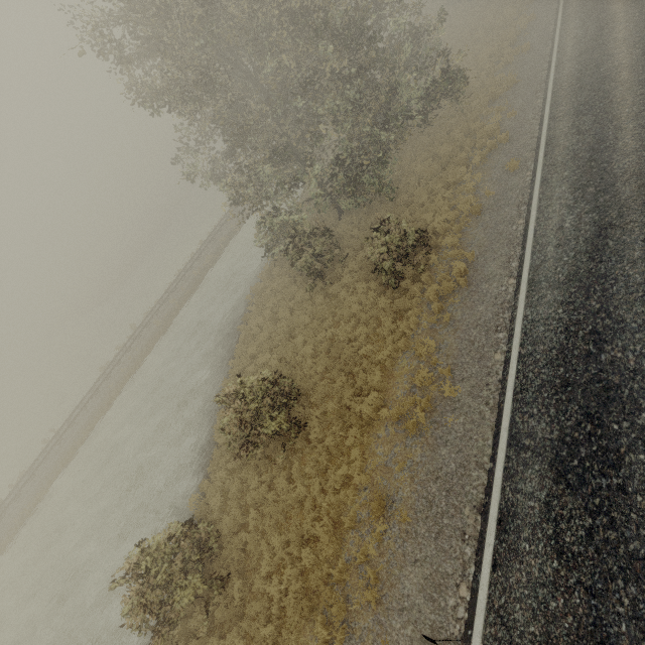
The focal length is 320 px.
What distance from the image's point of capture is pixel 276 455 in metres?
11.9

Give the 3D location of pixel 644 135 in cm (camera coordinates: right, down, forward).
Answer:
(1094, -635, 1096)

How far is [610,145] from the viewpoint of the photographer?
38.0ft

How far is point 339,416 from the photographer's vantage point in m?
12.0

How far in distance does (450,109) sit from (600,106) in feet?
31.9

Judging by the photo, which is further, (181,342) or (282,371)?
(181,342)

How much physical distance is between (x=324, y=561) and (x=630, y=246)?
12405mm

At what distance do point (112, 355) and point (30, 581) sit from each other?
20.7 metres

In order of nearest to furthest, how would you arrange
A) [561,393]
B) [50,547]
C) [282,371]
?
[561,393]
[282,371]
[50,547]

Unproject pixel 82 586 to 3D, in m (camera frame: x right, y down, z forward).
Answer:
(-11.41, 12.51, 15.30)

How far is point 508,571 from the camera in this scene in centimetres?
668

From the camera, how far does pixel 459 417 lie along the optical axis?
9.30 m

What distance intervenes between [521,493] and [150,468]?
1789 cm

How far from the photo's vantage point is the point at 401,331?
40.4 ft

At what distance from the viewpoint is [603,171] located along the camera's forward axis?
11094 mm

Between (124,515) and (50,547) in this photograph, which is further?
(50,547)

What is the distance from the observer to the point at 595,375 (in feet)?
25.5

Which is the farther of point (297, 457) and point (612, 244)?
point (297, 457)

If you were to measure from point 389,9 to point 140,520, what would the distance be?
1098 inches

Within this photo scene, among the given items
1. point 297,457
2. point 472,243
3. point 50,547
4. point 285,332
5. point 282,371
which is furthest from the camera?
point 50,547

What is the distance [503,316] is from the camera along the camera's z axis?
10.3 m

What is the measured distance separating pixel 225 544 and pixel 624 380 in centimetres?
1265

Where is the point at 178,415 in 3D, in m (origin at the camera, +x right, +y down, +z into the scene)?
(-8.54, 5.54, 19.17)
